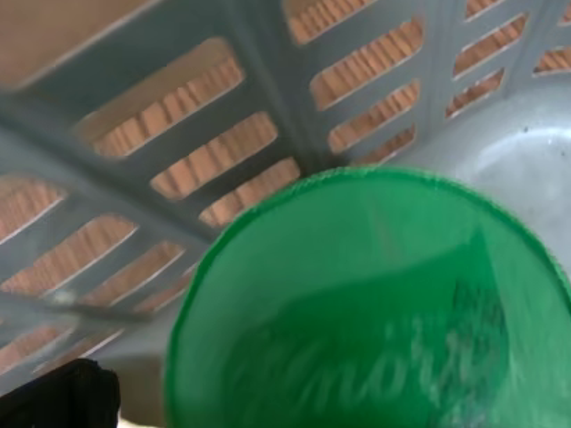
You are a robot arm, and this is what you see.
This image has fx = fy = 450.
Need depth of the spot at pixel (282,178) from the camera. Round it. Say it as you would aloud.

eleven centimetres

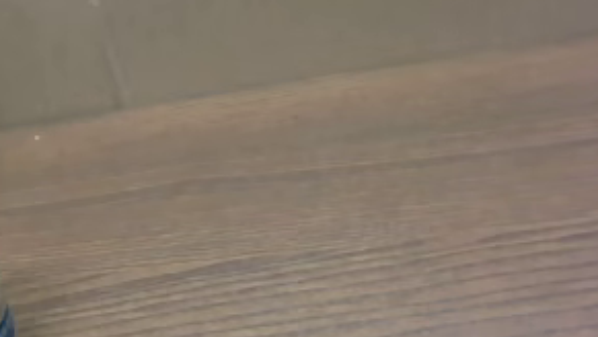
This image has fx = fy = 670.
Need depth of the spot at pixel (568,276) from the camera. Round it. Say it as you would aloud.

thirty-seven centimetres

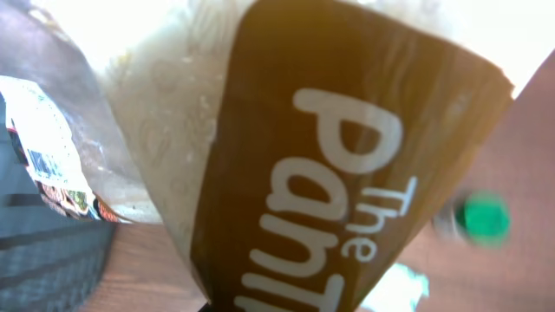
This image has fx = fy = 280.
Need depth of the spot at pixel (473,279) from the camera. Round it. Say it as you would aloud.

forty-seven centimetres

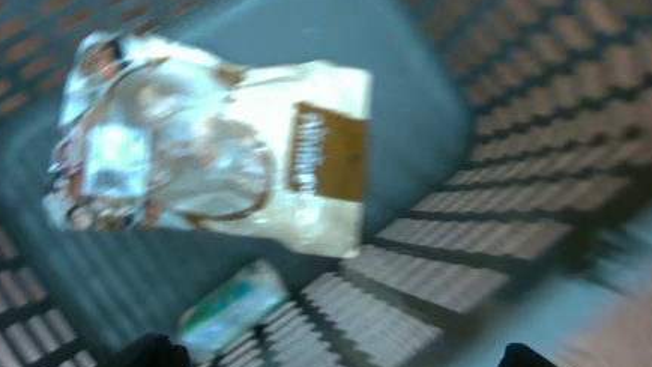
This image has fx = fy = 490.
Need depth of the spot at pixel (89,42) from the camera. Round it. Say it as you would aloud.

thirty-five centimetres

